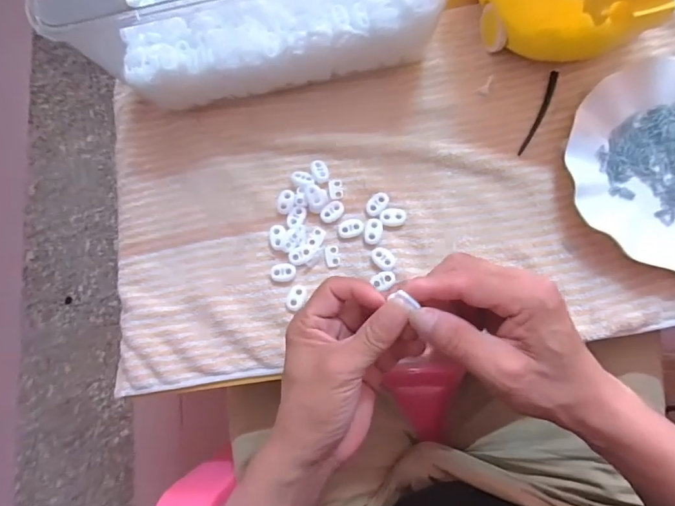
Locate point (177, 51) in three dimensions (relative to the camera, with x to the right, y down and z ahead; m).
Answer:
(-0.130, -0.164, 0.347)

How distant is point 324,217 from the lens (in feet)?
1.232

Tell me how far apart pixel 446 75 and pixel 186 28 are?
0.765ft

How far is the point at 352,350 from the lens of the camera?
0.270m

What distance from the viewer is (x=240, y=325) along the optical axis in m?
0.363

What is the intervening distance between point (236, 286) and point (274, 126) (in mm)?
156

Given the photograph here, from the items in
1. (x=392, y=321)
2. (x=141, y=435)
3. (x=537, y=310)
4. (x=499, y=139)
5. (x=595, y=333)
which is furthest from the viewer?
(x=141, y=435)

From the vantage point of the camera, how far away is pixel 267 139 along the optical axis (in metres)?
0.402

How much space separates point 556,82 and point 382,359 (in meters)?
0.296

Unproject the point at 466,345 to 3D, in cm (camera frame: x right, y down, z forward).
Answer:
(7.6, 5.4, 25.1)

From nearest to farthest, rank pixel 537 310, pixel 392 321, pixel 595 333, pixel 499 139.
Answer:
pixel 537 310, pixel 392 321, pixel 595 333, pixel 499 139

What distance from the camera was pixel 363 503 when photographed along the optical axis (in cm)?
39.8

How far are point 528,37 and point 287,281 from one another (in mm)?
287

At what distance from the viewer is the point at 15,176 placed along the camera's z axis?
102.3cm

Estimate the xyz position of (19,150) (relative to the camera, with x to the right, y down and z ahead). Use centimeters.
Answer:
(-79.9, -25.8, 106.2)

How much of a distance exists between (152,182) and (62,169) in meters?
0.770

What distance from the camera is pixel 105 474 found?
830 mm

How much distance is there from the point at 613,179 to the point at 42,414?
1048 mm

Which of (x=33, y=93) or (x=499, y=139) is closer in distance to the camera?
(x=499, y=139)

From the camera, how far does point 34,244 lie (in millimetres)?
945

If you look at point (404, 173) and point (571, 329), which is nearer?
point (571, 329)

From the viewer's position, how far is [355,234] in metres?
0.371

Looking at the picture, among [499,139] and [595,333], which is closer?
[595,333]
